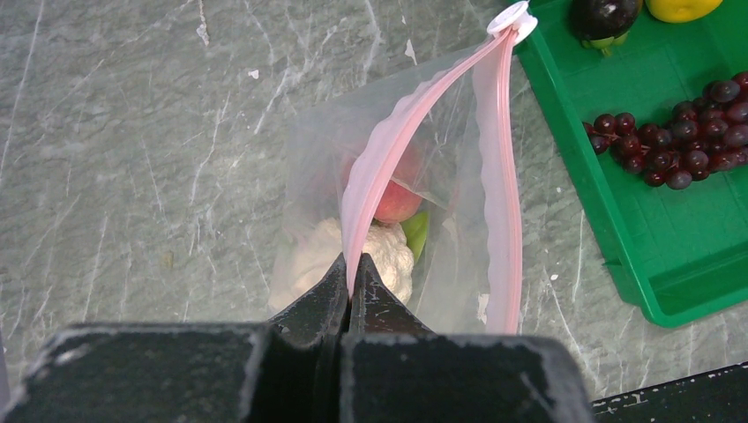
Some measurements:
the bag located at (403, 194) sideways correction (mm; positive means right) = 31
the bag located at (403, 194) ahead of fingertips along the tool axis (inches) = 5.7
